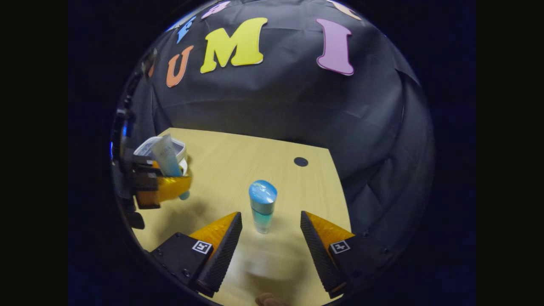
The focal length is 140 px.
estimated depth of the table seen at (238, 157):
48 cm
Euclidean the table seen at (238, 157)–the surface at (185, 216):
29 cm
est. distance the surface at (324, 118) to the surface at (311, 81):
18 cm
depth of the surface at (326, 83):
41 cm
